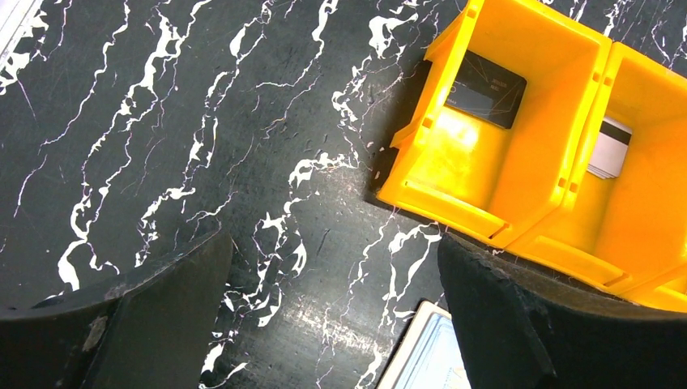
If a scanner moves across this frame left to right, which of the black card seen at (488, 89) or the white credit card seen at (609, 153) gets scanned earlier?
The black card

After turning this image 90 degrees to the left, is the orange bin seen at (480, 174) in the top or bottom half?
Top

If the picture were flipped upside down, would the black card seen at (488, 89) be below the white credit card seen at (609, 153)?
Yes

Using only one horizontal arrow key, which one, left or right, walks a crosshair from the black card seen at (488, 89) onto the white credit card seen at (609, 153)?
Right

